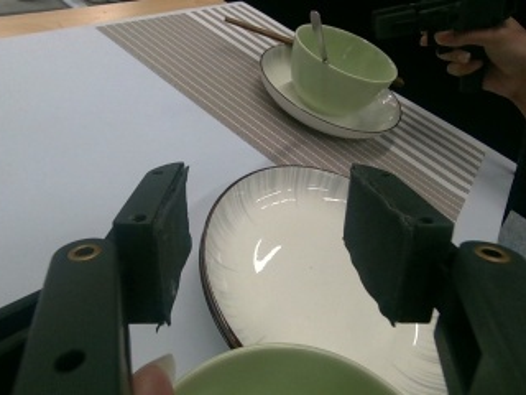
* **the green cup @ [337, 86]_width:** 11.9cm
